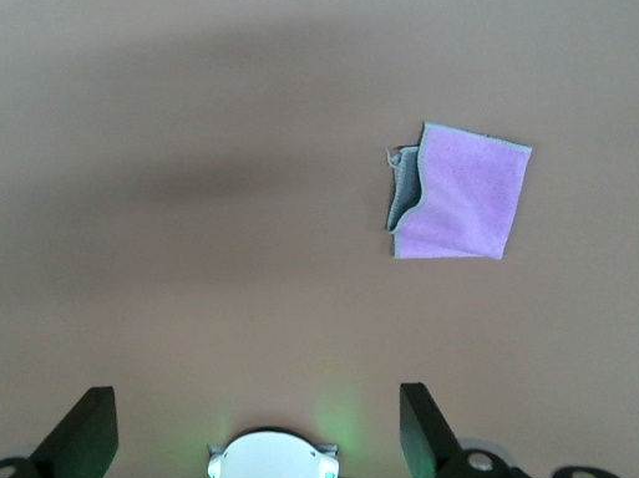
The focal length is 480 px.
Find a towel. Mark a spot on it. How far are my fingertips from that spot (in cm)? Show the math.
Where the fingertips would meet: pixel (260, 391), depth ≈ 16.4 cm
Towel: pixel (461, 193), depth ≈ 49.1 cm
Forward = object depth - fingertip depth = 49.1 - 16.4 = 32.7 cm
Right of the fingertips ≈ 18.3 cm
Down from the fingertips ≈ -8.3 cm
Distance = √(forward² + right² + down²) = √(32.7² + 18.3² + (-8.3)²) = 38.4 cm
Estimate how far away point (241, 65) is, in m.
0.447
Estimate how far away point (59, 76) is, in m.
0.460
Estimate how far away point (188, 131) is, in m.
0.479
